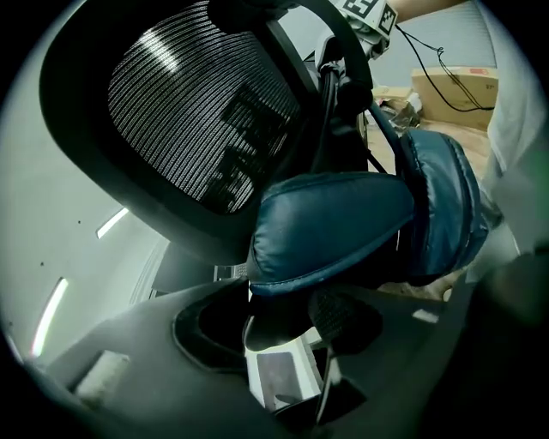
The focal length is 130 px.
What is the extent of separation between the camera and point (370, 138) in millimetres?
1080

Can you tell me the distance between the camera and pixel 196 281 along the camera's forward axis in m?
0.60

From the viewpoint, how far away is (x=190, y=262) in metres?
0.66
